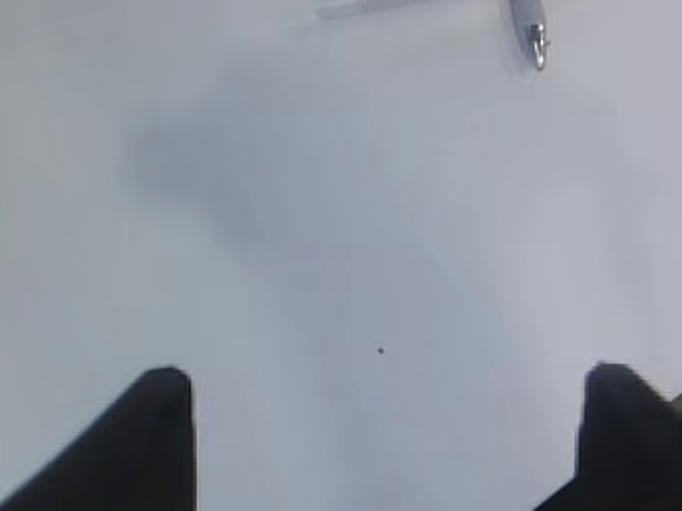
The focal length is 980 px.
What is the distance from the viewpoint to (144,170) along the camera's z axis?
0.32 meters

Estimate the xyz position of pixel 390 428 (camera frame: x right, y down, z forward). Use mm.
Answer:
(16, 56, 321)

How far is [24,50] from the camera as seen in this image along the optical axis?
32.4 cm

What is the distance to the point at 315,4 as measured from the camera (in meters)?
0.35

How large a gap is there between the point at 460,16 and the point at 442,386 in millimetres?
136

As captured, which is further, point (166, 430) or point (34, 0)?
point (34, 0)

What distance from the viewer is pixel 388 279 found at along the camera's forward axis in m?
0.33

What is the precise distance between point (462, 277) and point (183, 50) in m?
0.12

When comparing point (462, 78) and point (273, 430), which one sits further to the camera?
point (462, 78)

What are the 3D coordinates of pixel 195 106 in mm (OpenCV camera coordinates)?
(-49, -51, 331)

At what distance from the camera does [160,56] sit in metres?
0.33

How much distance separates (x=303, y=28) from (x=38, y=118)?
0.10m

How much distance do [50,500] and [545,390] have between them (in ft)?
0.86

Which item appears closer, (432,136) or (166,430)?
(166,430)

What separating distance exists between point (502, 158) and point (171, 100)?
0.388 feet

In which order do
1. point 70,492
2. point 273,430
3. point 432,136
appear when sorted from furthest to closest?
point 432,136, point 273,430, point 70,492

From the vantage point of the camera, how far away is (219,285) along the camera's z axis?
12.60 inches

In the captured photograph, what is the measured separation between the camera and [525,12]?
1.168 ft

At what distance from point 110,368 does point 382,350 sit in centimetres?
8.7

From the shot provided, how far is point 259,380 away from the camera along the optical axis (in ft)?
1.04

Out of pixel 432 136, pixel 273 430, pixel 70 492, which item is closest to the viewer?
pixel 70 492

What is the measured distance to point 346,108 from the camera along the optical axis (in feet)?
1.12

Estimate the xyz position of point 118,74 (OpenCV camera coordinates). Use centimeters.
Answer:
(-7.5, -6.1, 32.9)
